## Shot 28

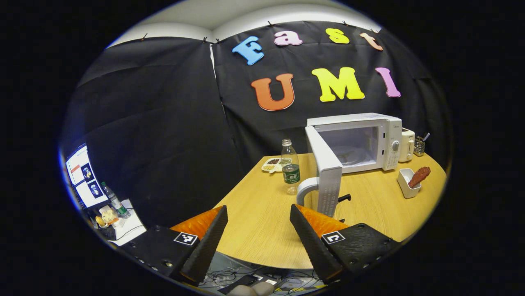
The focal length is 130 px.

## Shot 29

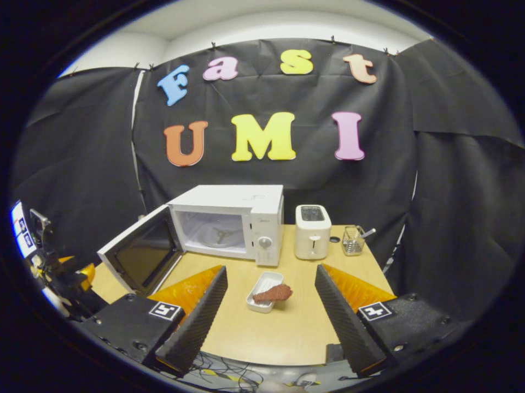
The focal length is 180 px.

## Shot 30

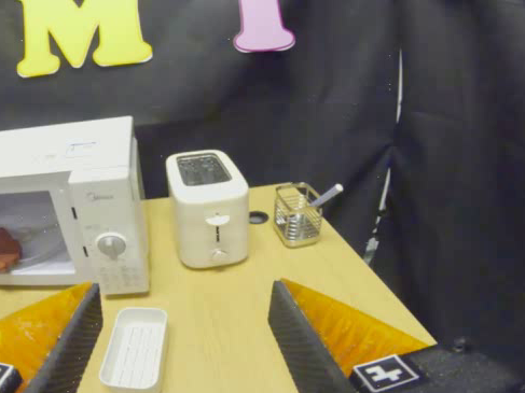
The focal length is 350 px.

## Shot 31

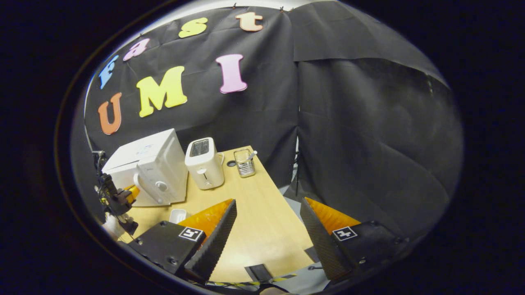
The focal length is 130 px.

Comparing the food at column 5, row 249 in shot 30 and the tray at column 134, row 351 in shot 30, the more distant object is the food.
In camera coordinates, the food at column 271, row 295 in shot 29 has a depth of 15.0 inches.
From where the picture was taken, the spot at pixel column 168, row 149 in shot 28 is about 24.7 inches away.
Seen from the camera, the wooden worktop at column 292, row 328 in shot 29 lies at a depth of 12.8 inches.
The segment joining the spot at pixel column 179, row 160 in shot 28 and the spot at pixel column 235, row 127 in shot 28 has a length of 18.6 inches.
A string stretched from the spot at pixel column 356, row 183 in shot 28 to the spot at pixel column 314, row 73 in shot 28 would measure 31.3 inches.
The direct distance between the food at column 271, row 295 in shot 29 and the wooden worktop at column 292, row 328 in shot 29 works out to 5.2 inches.
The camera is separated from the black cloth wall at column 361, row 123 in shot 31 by 18.5 inches.
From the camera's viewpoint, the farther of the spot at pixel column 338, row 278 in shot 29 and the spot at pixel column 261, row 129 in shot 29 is the spot at pixel column 261, row 129 in shot 29.
